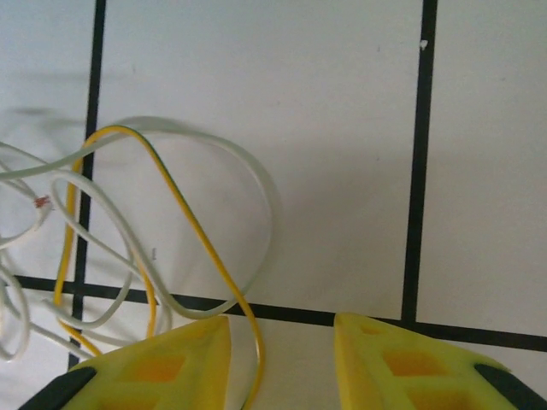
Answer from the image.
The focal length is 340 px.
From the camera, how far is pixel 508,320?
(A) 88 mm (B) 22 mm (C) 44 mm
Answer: (A)
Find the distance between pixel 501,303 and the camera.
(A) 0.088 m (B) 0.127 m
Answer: (A)
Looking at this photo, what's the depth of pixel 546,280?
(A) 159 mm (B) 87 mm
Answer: (B)
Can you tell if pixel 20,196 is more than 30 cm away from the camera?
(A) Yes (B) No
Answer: (B)
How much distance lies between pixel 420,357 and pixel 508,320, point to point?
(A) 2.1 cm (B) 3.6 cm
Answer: (B)
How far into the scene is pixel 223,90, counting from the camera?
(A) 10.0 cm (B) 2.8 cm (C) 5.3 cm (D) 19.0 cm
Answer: (A)
